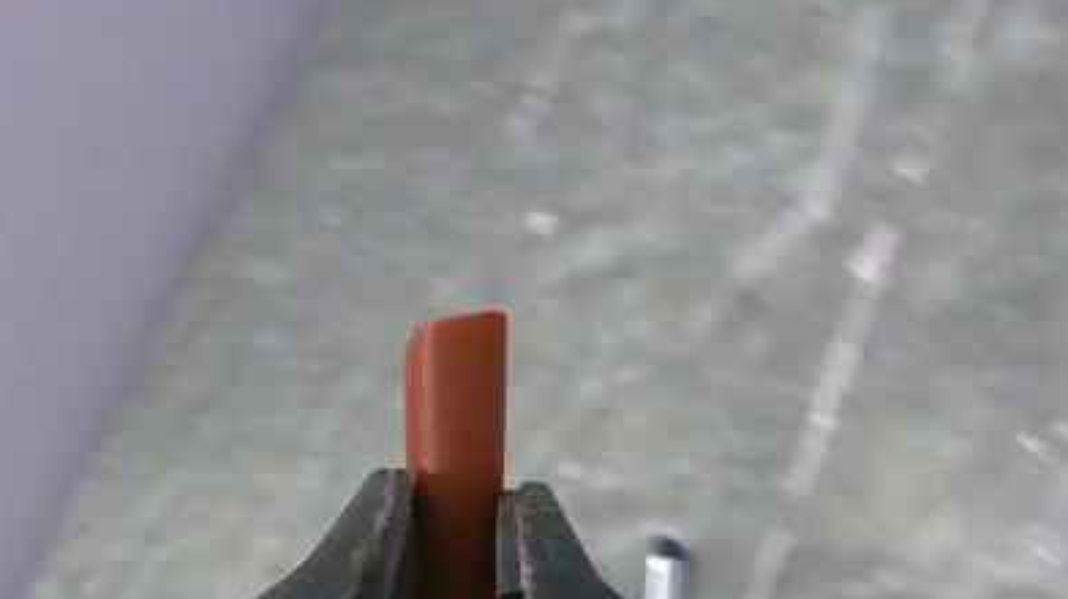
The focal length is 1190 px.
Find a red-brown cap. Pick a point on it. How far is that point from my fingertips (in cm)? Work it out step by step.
Where the fingertips would meet: at (468, 508), depth ≈ 14.9 cm
Red-brown cap: at (456, 426), depth ≈ 14.3 cm
Forward = object depth − fingertip depth = 14.3 − 14.9 = -0.6 cm
Right of the fingertips ≈ -0.1 cm
Down from the fingertips ≈ -1.1 cm
Total distance = √(forward² + right² + down²) = √((-0.6)² + (-0.1)² + (-1.1)²) = 1.3 cm
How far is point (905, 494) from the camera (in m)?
0.36
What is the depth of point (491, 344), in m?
0.14
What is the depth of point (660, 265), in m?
0.48
